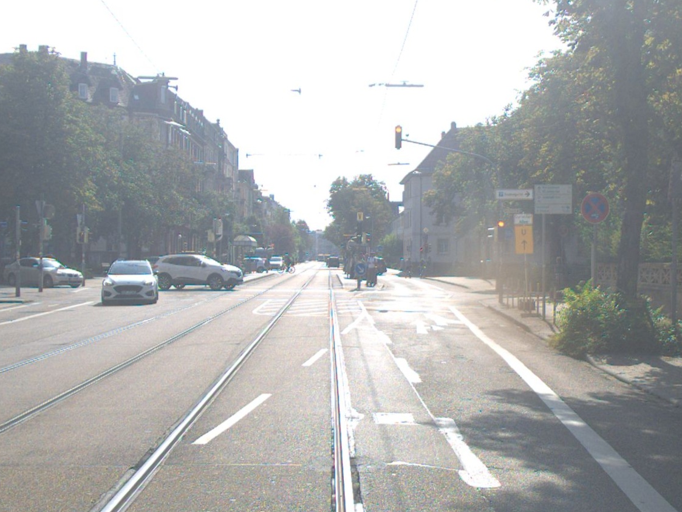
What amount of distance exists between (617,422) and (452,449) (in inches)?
108

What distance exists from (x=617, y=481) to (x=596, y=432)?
2.33m

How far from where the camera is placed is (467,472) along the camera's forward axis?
7045 millimetres

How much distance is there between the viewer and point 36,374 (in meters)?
13.2

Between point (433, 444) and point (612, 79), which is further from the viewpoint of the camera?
point (612, 79)

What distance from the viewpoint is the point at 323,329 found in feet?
69.5

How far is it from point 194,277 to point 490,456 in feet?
132

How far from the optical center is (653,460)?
7880 millimetres

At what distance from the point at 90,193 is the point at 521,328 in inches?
1603

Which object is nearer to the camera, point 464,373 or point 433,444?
point 433,444

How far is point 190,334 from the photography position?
20171mm

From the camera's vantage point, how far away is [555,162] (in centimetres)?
4516

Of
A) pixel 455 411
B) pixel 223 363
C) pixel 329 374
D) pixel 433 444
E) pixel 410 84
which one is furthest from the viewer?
pixel 410 84

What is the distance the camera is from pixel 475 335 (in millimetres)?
21419

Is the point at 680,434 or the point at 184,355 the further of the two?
the point at 184,355

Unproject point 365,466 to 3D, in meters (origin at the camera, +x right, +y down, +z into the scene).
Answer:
(0.19, 1.50, 7.35)

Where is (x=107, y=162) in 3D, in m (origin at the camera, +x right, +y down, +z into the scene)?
(-15.45, -5.95, 66.03)

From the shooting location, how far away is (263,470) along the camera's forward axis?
7268 mm

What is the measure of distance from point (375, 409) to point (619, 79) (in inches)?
378

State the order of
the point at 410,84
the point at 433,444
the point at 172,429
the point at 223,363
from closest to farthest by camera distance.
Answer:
the point at 433,444
the point at 172,429
the point at 223,363
the point at 410,84

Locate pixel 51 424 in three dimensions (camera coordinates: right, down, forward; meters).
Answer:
(-2.67, 1.48, 9.20)

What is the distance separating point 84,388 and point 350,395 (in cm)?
337

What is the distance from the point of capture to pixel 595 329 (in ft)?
57.9
